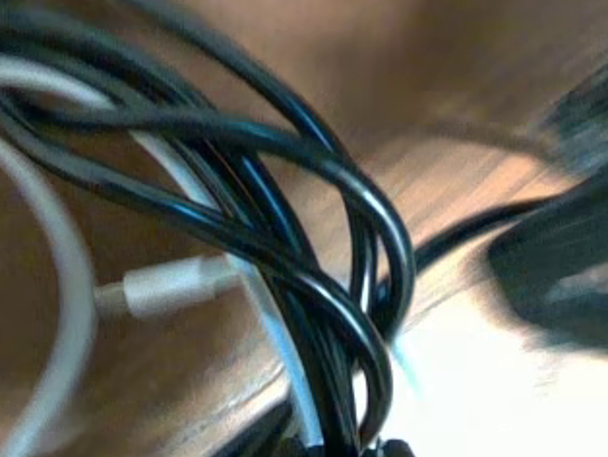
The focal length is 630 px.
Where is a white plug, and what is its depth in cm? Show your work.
Location: (159, 289)
Edges: (161, 263), (172, 311)
Apparent size = sqrt((172 - 161)^2 + (311 - 263)^2) = 49 px
Physical size: about 1.1 cm
Depth = focal length * physical size / apparent size = 630 * 1.1 / 49 = 14.1 cm
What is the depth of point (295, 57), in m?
0.142
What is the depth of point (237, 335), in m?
0.142
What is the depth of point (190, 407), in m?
0.141
